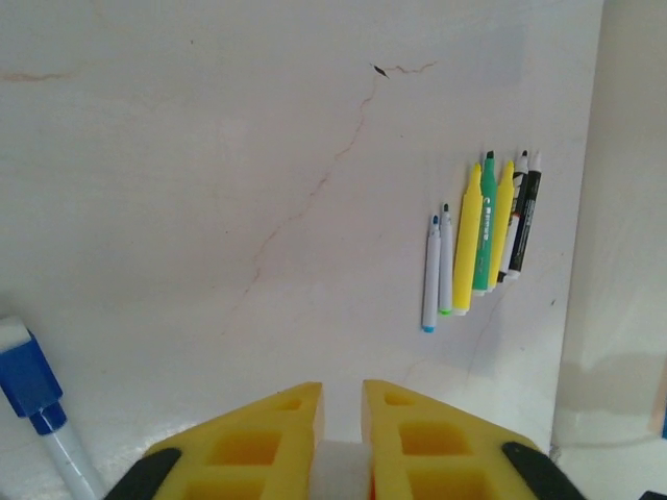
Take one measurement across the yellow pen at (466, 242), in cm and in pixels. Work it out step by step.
Real span ~ 12.4 cm
Edges: (458, 315), (476, 164)
Apparent span = sqrt((476 - 458)**2 + (315 - 164)**2) = 152 px
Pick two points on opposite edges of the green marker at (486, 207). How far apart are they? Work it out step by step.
Real span ~ 12.4 cm
Edges: (480, 295), (491, 151)
Apparent span = sqrt((491 - 480)**2 + (295 - 151)**2) = 144 px
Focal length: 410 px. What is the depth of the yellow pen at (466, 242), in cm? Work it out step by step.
Depth = focal length * real span / apparent span = 410 * 12.4 / 152 = 33.4 cm
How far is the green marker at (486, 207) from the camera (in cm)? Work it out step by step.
Depth = focal length * real span / apparent span = 410 * 12.4 / 144 = 35.3 cm
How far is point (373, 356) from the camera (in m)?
0.27
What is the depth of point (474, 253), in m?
0.33
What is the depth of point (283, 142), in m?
0.20
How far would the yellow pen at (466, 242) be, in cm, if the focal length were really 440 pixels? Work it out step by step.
Depth = focal length * real span / apparent span = 440 * 12.4 / 152 = 35.9 cm
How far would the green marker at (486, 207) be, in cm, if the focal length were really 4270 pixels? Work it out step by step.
Depth = focal length * real span / apparent span = 4270 * 12.4 / 144 = 367.7 cm
